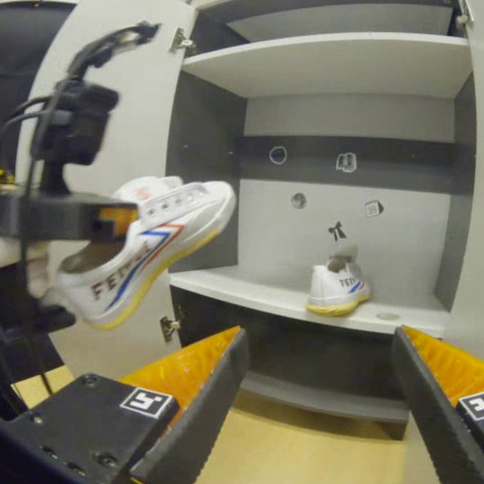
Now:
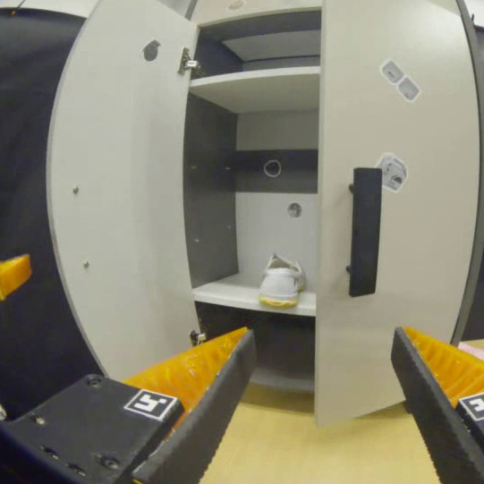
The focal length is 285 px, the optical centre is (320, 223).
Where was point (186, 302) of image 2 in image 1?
[162, 287]
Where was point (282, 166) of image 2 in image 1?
[288, 153]
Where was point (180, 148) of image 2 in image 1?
[168, 125]
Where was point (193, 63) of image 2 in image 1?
[188, 43]
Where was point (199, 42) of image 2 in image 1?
[196, 24]
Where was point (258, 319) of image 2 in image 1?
[256, 320]
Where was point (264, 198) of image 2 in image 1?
[267, 186]
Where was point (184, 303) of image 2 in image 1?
[160, 288]
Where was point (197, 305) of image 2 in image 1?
[177, 293]
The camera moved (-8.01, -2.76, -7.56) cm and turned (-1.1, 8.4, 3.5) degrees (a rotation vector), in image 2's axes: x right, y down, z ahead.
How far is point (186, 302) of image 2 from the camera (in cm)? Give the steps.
Match in image 1: (162, 287)
Lens distortion: too large to triangulate
Estimated depth: about 46.5 cm
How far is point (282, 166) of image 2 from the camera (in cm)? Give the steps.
Match in image 1: (288, 153)
Lens distortion: too large to triangulate
Estimated depth: about 69.7 cm
